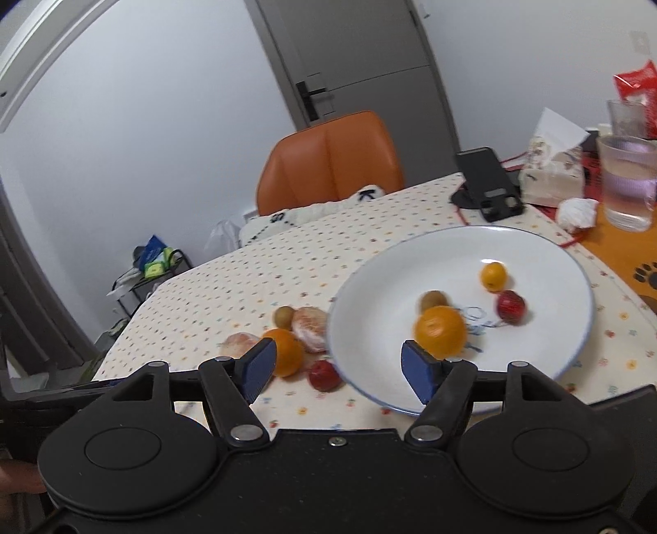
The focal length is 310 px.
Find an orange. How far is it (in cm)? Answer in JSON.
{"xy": [441, 330], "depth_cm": 19.3}
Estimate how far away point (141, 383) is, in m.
0.074
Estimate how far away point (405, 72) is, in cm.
143.1
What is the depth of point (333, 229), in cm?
51.0
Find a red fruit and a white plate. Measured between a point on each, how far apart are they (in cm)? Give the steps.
Red fruit: at (322, 375), depth: about 22.4 cm
White plate: at (373, 316), depth: about 26.4 cm
Offset across the image: about 5.8 cm
Depth offset = 26.4 - 22.4 = 4.0 cm
Straight-line distance = sqrt(offset across the image^2 + depth offset^2) = sqrt(5.8^2 + 4.0^2) = 7.0 cm
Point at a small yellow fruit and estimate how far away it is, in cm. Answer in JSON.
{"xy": [493, 277], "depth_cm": 23.6}
